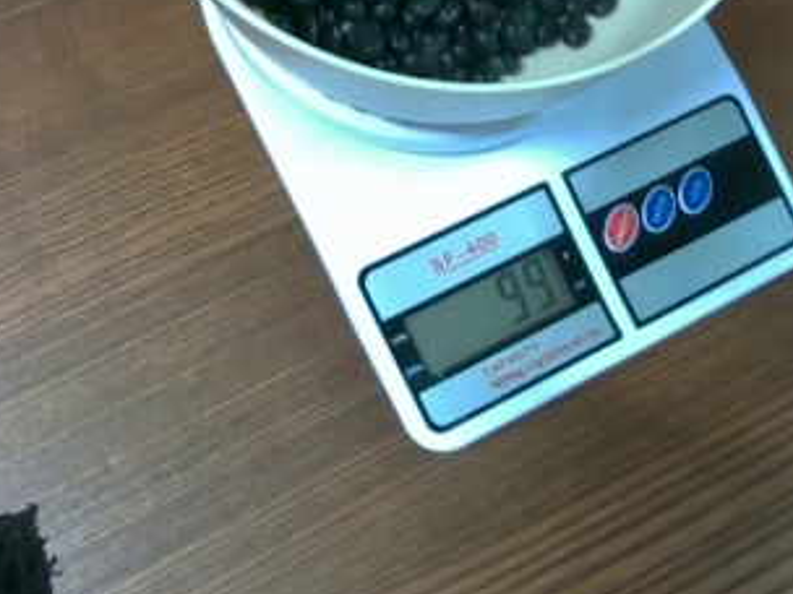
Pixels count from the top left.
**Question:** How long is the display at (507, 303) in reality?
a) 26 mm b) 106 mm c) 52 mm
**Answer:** c)

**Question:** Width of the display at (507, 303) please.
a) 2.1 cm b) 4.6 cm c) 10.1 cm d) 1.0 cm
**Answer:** a)

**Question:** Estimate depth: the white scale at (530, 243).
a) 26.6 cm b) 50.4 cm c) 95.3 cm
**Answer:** a)

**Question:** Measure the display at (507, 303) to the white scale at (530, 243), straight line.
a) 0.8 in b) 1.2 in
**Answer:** a)

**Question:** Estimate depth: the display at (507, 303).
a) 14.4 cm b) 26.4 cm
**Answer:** b)

